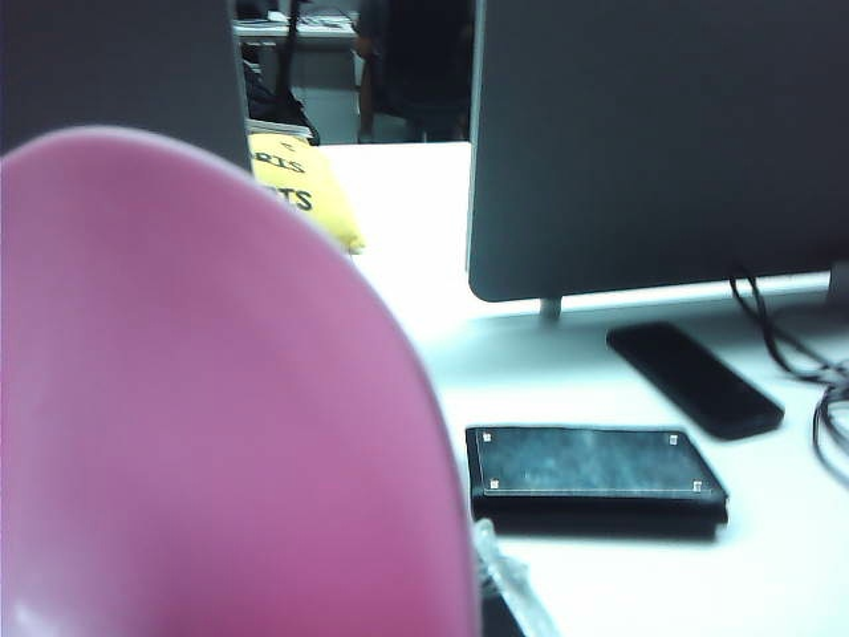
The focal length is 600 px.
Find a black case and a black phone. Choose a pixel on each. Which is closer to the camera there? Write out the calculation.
Black case: at (608, 481), depth ≈ 41.2 cm
Black phone: at (732, 410), depth ≈ 50.5 cm
Comparison: 41.2 < 50.5
Closer to the camera: black case
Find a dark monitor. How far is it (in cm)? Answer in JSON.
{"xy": [661, 142], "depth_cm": 59.3}
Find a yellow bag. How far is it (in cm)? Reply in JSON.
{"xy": [289, 166], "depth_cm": 81.6}
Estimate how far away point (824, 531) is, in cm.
41.0
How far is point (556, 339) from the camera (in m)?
0.62
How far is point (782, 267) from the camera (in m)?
0.70
